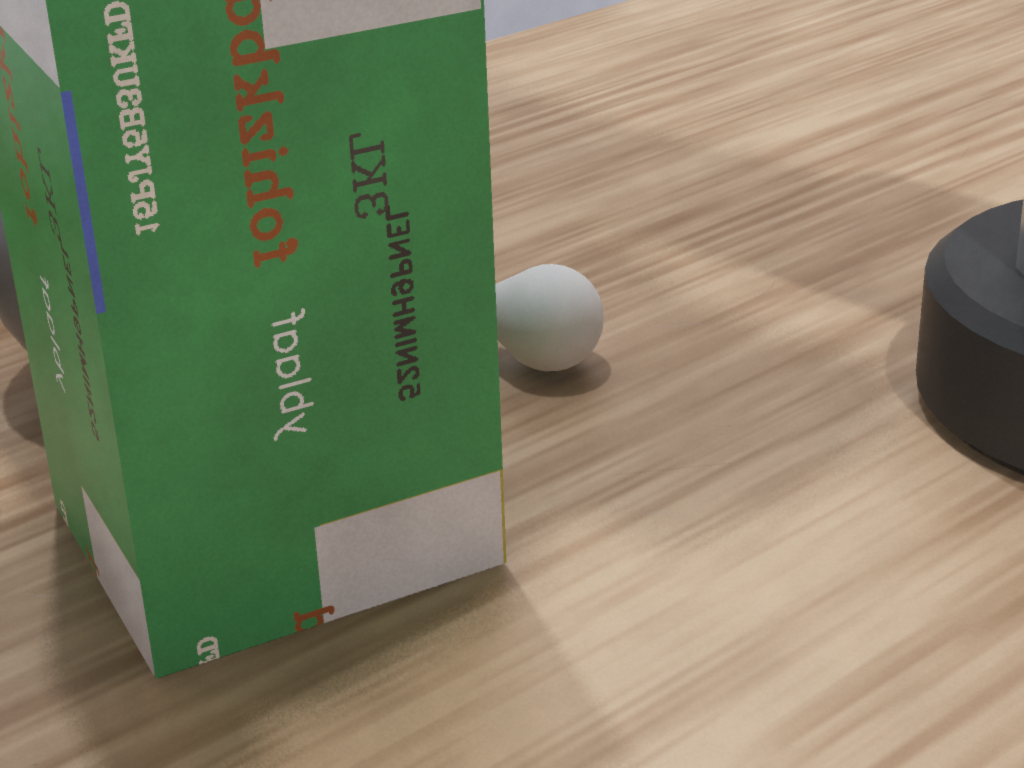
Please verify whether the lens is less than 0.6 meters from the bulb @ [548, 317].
Yes
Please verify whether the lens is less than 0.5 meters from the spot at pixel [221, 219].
Yes
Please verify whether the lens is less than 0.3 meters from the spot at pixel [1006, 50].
No
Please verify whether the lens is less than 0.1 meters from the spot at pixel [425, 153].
No
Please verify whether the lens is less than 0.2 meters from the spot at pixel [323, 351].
No
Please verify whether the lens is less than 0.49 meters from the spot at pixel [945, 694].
Yes
